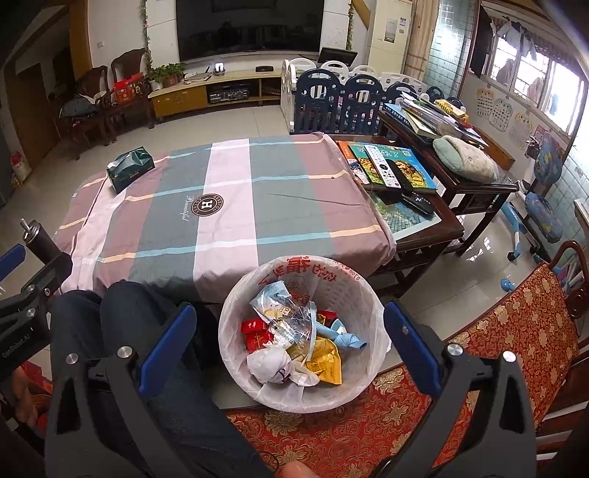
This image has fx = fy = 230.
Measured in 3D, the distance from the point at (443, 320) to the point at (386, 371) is 642 millimetres.
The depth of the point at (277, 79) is 2019 millimetres.
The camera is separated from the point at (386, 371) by 386 millimetres.
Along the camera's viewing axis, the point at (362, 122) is 1689 millimetres out.
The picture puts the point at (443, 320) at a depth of 802 millimetres.
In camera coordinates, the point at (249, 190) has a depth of 559 millimetres.
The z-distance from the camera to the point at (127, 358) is 60 millimetres.
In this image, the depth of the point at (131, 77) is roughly 1601 millimetres.
